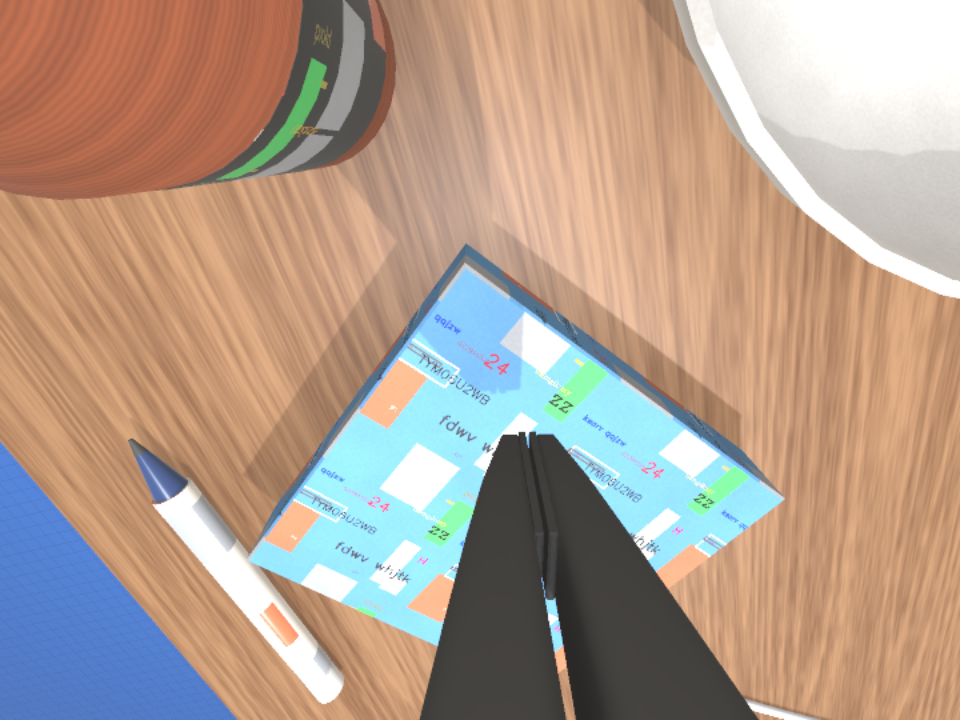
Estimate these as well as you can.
how much further does the gripper need to advance to be level with the box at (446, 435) -> around 2.0 cm
Where's the marker relative to you, gripper frame, all three ways? -> left 10.0 cm / down 7.6 cm / forward 3.8 cm
What is the depth value of the surface at (468, 455)? -> around 12.9 cm
Relative to my fingertips, how far to the side is the box? -> left 2.0 cm
How far forward is the surface at (770, 55), measured from the fingertips along where the gripper points? -> around 2.7 cm
